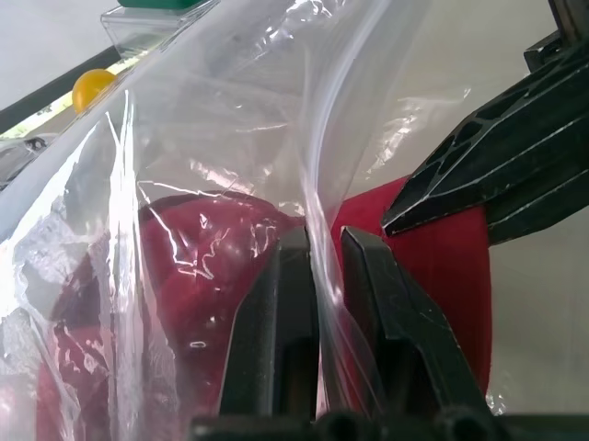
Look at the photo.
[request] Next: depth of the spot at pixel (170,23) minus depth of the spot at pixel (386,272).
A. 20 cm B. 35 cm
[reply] B
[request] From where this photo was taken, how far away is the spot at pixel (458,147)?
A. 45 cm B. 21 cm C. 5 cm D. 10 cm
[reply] D
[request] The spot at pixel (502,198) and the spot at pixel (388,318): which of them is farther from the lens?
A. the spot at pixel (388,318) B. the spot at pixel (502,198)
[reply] B
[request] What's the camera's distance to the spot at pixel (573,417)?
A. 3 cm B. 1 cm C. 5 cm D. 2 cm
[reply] C
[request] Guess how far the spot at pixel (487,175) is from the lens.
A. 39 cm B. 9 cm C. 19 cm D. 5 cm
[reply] B
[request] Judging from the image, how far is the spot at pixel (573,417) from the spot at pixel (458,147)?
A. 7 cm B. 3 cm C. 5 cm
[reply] A
